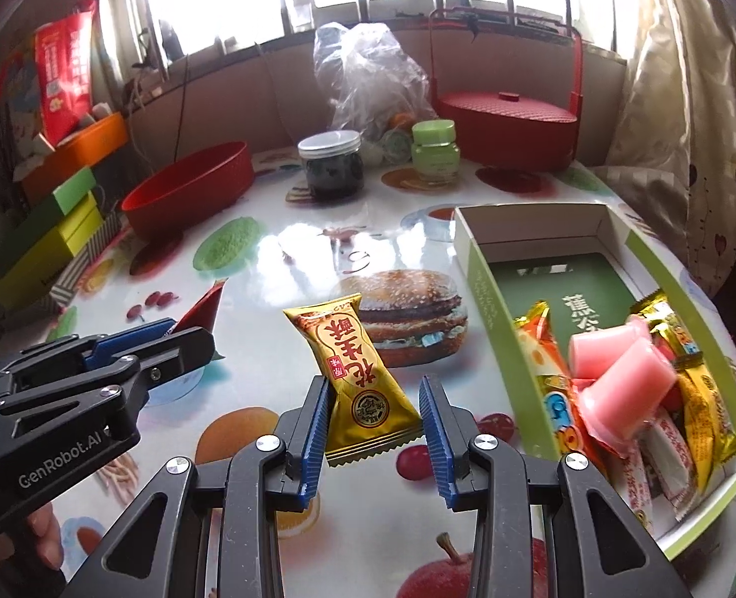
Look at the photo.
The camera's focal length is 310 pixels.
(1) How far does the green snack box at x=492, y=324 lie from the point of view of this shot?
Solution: 16.2 cm
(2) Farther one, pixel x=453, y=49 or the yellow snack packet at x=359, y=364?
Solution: pixel x=453, y=49
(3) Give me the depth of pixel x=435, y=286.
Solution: 20.9 cm
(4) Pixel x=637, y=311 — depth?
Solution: 15.1 cm
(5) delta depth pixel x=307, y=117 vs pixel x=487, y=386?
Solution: 34.6 cm
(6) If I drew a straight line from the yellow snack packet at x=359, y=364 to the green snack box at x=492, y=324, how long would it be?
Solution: 8.7 cm
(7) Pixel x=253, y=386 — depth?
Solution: 17.2 cm
